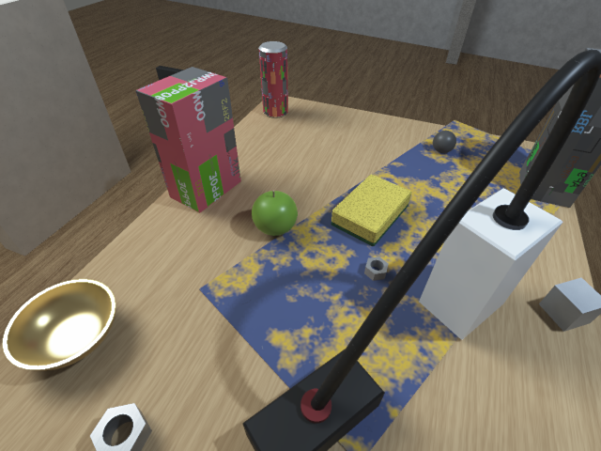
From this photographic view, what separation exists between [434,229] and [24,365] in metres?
0.376

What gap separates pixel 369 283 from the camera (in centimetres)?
43.6

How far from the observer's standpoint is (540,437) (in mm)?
318

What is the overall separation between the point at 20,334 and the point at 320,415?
0.314 m

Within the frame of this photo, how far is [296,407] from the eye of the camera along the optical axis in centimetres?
29.9

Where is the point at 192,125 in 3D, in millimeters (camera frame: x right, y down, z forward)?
(-135, -126, 446)

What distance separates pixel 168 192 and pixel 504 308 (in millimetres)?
481

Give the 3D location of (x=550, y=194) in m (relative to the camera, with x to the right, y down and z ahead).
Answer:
(0.378, -0.048, 0.537)

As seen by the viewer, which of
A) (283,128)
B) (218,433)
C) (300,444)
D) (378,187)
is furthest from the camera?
(283,128)

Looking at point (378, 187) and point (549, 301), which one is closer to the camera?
point (549, 301)

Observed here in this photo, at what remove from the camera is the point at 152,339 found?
1.253 feet

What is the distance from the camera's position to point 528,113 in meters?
0.207

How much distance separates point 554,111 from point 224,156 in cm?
48.5

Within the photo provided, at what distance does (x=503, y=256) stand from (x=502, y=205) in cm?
5.7

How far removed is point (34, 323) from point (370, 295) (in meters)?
0.370

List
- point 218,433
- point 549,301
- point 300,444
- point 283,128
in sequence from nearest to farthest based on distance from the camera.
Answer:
point 300,444
point 218,433
point 549,301
point 283,128

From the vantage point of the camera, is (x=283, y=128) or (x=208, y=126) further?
(x=283, y=128)

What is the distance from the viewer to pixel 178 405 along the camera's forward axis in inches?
13.17

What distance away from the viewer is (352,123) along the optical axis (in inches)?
28.47

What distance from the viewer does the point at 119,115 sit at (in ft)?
8.292

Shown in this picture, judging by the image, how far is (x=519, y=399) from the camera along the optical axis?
1.119 feet

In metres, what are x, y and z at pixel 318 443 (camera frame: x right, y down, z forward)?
(0.014, 0.172, 0.280)
